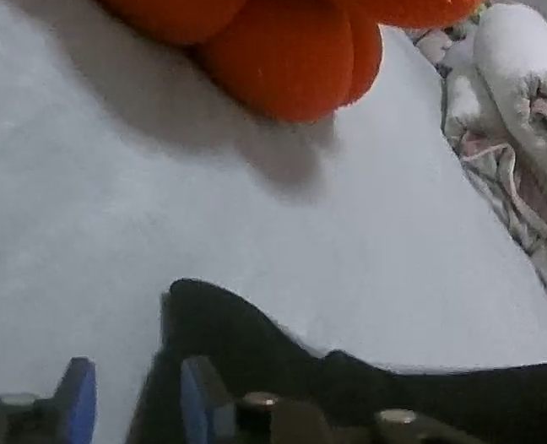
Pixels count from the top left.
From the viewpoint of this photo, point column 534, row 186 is 95.3 cm away.
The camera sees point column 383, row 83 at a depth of 81.9 cm.
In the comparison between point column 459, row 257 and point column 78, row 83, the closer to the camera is point column 78, row 83.
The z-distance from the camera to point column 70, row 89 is 27.2 cm.
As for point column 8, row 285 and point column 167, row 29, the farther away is point column 167, row 29.
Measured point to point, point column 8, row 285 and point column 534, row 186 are 92.0 cm apart.
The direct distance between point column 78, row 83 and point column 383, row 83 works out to 60.1 cm.
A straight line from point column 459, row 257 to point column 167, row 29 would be 41.3 cm long.
